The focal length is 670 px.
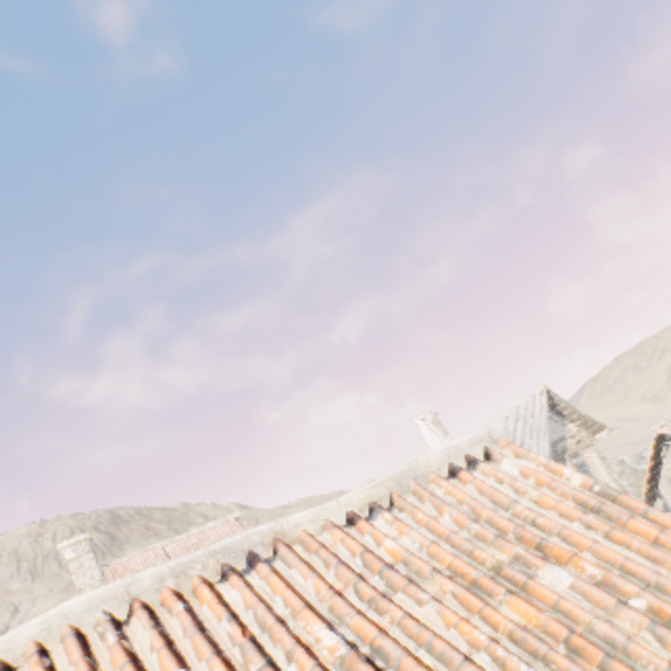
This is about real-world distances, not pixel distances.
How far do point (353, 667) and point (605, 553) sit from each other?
1.68m

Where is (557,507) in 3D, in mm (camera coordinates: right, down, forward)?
(1484, 1176, 4263)

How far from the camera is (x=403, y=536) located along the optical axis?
421 cm

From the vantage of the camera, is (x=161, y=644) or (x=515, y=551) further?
(x=515, y=551)

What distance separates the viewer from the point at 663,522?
3986 millimetres

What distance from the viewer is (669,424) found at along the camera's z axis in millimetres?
22703

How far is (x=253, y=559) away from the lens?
4.08m

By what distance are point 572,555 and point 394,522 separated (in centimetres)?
116

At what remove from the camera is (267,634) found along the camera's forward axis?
3.47 m

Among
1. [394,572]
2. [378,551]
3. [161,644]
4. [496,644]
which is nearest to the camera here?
[496,644]

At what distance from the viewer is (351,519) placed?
444 centimetres

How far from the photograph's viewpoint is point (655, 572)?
139 inches

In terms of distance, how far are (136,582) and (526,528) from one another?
2.45 meters

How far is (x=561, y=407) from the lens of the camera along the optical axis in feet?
95.6

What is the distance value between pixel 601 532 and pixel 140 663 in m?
2.80

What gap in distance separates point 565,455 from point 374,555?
26.1m

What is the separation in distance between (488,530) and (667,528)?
111cm

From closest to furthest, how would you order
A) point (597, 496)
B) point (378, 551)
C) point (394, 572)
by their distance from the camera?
point (394, 572) → point (378, 551) → point (597, 496)

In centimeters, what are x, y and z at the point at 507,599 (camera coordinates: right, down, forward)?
(95, 147, 347)

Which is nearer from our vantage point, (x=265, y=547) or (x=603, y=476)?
(x=265, y=547)

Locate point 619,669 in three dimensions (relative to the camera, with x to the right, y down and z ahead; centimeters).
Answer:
(134, 159, 291)

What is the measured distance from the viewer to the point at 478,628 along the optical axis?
10.8 feet

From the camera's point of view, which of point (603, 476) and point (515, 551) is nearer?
point (515, 551)
